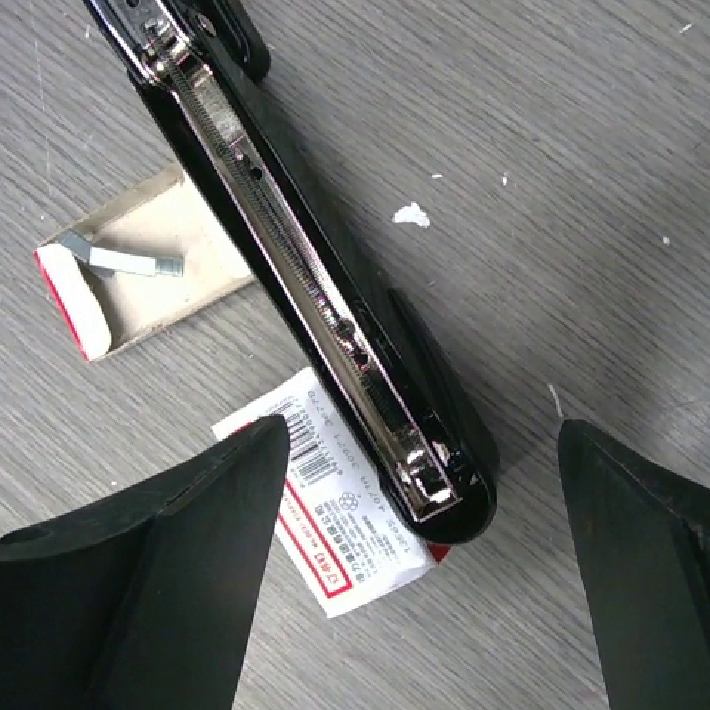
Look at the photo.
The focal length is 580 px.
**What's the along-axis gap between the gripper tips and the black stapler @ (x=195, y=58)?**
6.7 centimetres

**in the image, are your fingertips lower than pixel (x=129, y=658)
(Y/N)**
N

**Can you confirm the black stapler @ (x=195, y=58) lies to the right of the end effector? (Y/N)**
N

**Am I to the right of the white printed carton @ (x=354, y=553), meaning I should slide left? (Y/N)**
Y

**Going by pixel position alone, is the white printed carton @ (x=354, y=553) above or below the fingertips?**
below

